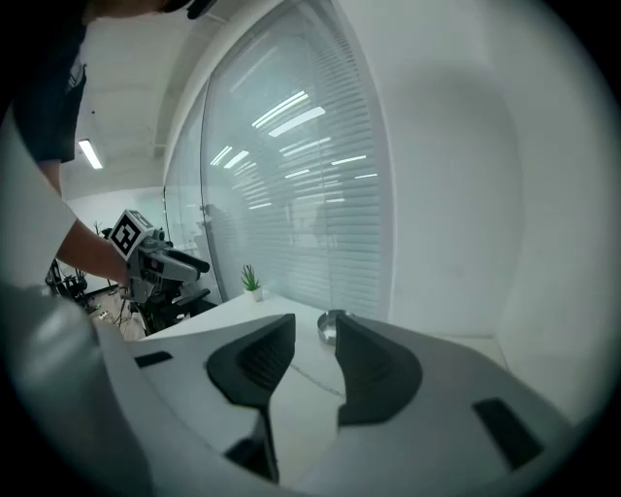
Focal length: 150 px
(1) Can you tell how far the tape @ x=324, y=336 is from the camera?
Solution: 310 mm
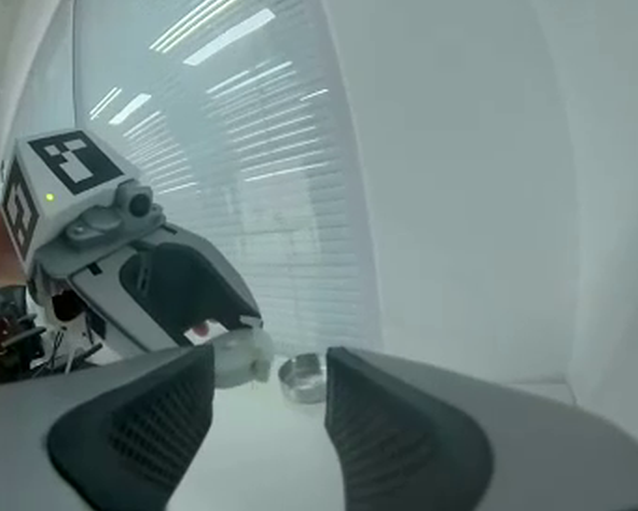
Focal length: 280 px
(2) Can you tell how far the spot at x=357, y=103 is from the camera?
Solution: 396 mm
